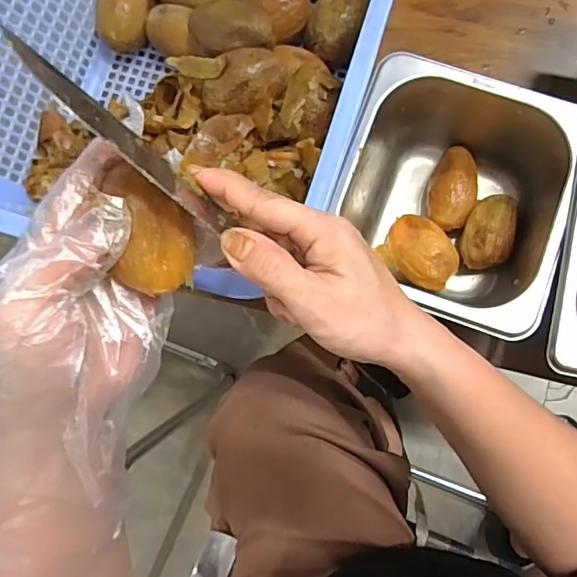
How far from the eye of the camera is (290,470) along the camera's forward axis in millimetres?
426

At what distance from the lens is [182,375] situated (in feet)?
3.15

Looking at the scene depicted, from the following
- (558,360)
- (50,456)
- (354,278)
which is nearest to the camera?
(354,278)

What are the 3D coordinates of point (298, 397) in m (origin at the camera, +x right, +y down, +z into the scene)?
(0.012, 0.094, 0.448)

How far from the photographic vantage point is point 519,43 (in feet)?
1.46

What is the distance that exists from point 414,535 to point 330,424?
0.548ft

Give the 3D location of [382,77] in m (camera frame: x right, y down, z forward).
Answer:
(0.069, -0.151, 0.367)

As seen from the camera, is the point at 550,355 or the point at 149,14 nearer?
the point at 550,355

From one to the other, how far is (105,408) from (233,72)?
0.849 ft

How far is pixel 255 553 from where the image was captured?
0.43 meters

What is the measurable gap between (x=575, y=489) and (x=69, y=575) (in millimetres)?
273

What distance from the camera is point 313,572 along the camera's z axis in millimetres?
428

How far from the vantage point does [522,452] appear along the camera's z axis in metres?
0.27

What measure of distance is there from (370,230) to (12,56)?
1.009ft

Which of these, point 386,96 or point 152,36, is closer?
point 386,96

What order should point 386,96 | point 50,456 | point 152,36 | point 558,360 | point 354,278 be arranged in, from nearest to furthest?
point 354,278 < point 50,456 < point 558,360 < point 386,96 < point 152,36

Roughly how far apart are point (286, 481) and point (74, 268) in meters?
0.26

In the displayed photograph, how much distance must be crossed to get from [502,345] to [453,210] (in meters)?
0.12

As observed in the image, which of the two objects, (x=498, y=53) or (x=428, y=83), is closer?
(x=428, y=83)

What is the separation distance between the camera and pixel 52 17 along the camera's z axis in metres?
0.47

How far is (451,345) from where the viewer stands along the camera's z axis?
0.867 ft

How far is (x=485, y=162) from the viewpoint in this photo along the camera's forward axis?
428 millimetres

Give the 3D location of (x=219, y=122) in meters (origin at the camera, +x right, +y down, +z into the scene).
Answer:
(-0.049, -0.127, 0.416)
